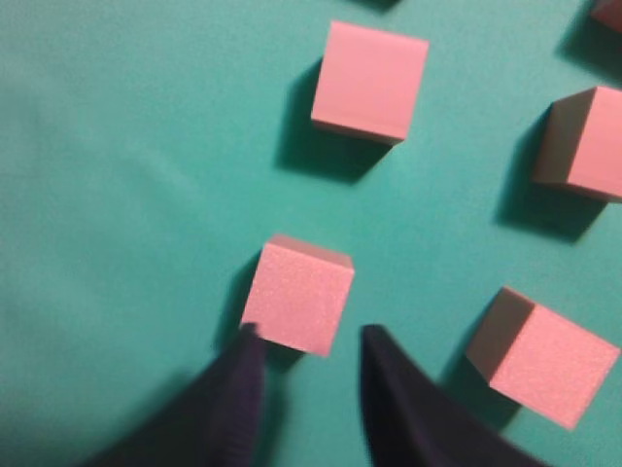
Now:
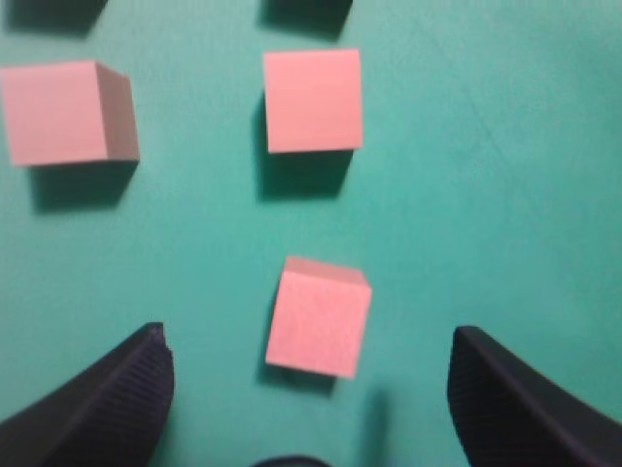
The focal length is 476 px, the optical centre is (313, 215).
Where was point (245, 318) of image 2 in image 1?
[438, 337]
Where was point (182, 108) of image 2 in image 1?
[452, 110]
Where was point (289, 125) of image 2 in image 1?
[594, 162]
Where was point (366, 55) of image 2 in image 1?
out of view
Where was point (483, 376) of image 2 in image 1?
on the gripper
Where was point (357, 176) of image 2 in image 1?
[603, 231]
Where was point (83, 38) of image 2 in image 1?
[382, 12]
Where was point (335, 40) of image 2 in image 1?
out of view
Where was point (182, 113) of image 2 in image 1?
[450, 115]
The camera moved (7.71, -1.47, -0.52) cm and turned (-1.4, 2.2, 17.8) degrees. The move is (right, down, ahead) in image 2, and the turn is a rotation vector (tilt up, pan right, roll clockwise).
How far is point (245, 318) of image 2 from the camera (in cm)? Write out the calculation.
Same point in image 1: (438, 337)
Lens distortion: small
With the camera's turn undone = (438, 337) rotated by (1.4, -2.2, -17.8) degrees = (447, 283)
Shift in x = 447 − 245 = 202 px
Pixels from centre = 447 − 313 = 134 px
Depth = (focal length × move right − pixels from centre × move ahead) / shift = (476 × 7.71 − 134 × (-0.52)) / 202 = (3669.96 − (-69.68)) / 202 = 3739.64 / 202 = 18.5 cm
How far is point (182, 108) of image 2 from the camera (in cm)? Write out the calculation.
Same point in image 1: (452, 110)
Lens distortion: small
With the camera's turn undone = (452, 110) rotated by (1.4, -2.2, -17.8) degrees = (393, 64)
Shift in x = 393 − 182 = 211 px
Pixels from centre = 393 − 313 = 80 px
Depth = (focal length × move right − pixels from centre × move ahead) / shift = (476 × 7.71 − 80 × (-0.52)) / 211 = (3669.96 − (-41.6)) / 211 = 3711.56 / 211 = 17.6 cm
